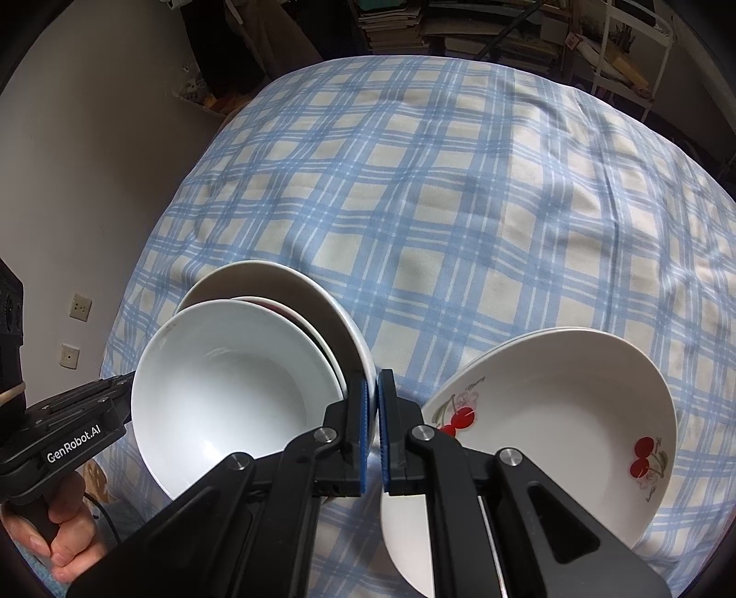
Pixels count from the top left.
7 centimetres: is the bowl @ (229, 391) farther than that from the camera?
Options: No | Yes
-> Yes
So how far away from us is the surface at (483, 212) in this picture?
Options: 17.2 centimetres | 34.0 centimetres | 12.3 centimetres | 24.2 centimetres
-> 17.2 centimetres
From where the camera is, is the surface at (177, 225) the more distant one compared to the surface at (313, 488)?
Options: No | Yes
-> Yes
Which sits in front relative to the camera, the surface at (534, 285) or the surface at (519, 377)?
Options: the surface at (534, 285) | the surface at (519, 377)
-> the surface at (519, 377)
